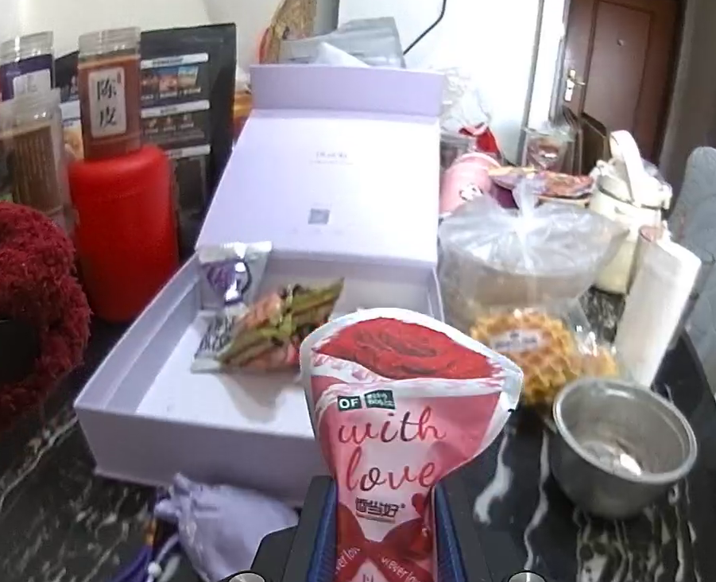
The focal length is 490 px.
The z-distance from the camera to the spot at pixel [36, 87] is 36.1 centimeters.
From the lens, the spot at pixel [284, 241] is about 43.8 centimeters away.
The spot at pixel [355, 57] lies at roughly 65.3 centimeters from the camera.
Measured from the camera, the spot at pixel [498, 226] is 40.4 centimeters away.
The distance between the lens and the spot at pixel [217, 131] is 49.3 centimeters.
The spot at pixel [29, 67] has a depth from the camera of 34.8 centimeters.
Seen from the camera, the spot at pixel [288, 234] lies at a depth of 44.2 centimeters.
